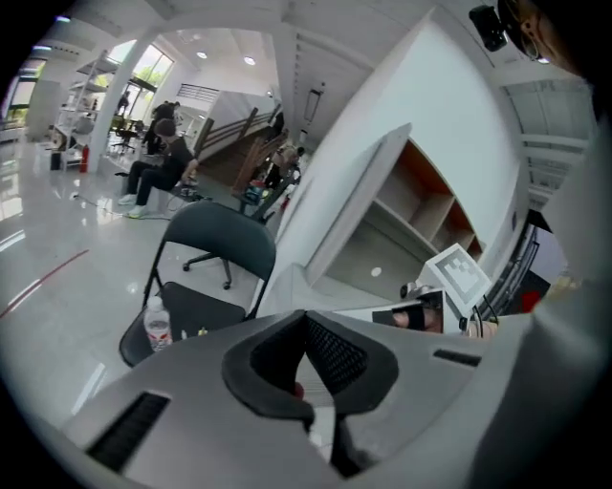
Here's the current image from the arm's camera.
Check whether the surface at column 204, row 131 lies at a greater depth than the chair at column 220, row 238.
yes
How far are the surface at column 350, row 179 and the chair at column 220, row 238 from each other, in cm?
My estimate is 50.9 cm.
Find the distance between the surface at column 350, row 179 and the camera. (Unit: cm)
Estimated at 47.0 cm.
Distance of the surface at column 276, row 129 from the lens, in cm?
Depth: 413.4 cm.
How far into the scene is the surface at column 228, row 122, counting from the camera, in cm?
307.2 cm.
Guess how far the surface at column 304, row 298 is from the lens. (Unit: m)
Around 0.396 m.
